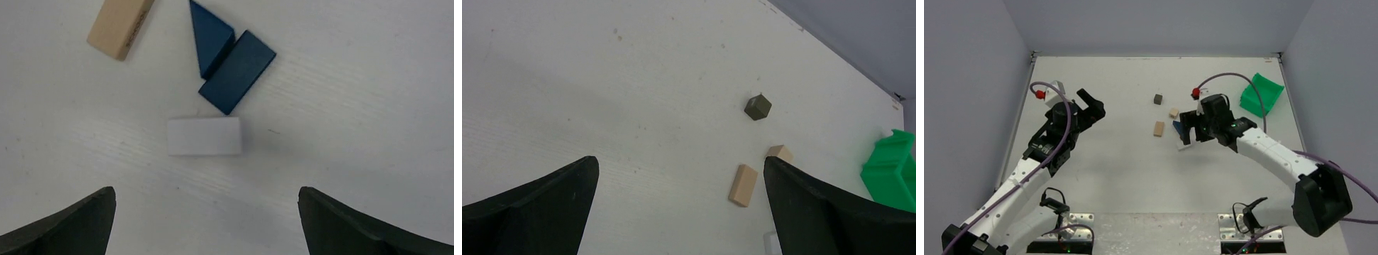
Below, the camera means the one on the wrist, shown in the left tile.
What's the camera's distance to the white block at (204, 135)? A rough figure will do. 26 centimeters
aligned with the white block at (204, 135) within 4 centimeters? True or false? false
